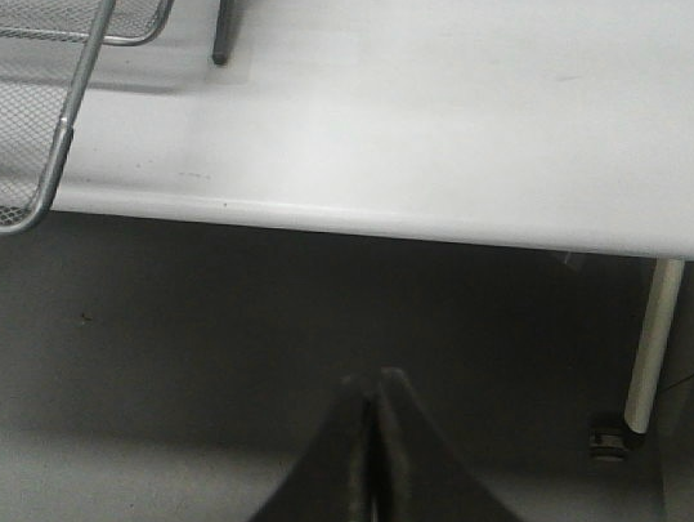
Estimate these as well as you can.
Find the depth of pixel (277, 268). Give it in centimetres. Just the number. 115.4
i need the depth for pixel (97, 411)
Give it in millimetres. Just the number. 1081
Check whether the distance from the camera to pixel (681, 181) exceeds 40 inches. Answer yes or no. no
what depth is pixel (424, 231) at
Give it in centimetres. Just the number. 39.8
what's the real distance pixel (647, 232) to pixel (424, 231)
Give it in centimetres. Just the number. 13.9
